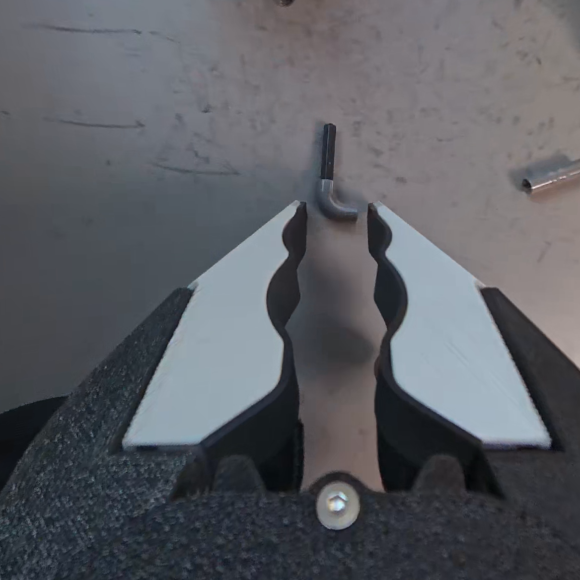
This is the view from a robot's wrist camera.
<question>What's the camera depth reading for pixel (544, 117)? [mm] Format: JSON</question>
<answer>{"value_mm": 142}</answer>
<question>Depth estimate for pixel (168, 93), please. [mm] Format: JSON</question>
<answer>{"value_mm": 156}</answer>
<question>Which is closest to the camera between pixel (416, 260) and pixel (76, 129)? Format: JSON</question>
<answer>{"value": "pixel (416, 260)"}</answer>
<question>Let me know whether pixel (92, 320) is farther from the camera than 100mm. Format: JSON</question>
<answer>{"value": true}</answer>
<question>Give the 3D distance separating pixel (544, 117) and pixel (93, 413). [mm] Format: JSON</question>
<answer>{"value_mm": 176}</answer>
<question>Camera distance of pixel (93, 413)? [mm] Format: JSON</question>
<answer>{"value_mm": 74}</answer>
<question>Are the camera and pixel (465, 171) separated by more than 220mm? Format: JSON</question>
<answer>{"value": false}</answer>
<question>Next, the distance between pixel (465, 171) and pixel (168, 93). [mm] Format: JSON</question>
<answer>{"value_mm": 121}</answer>
